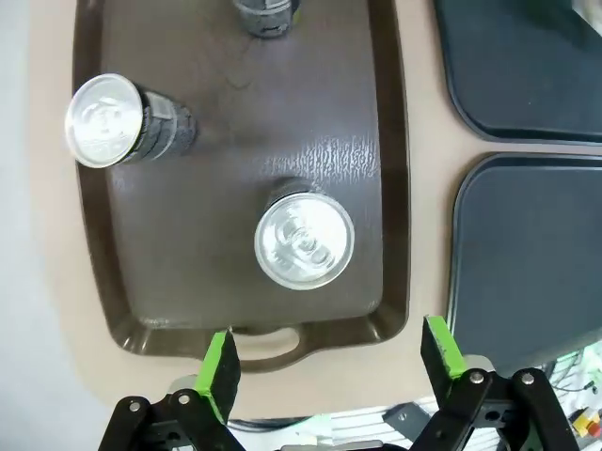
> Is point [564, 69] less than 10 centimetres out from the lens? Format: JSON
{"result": false}
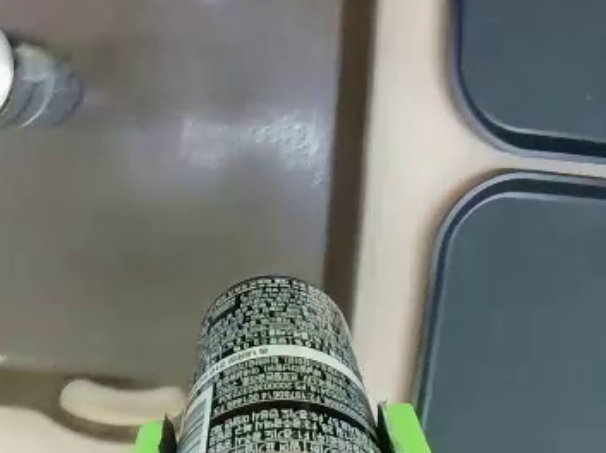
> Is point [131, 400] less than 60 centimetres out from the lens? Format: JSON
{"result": true}
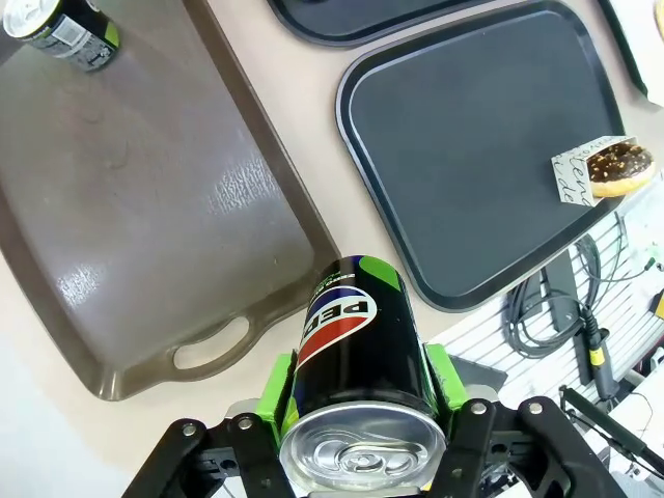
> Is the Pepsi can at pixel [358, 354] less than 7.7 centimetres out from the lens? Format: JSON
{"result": false}
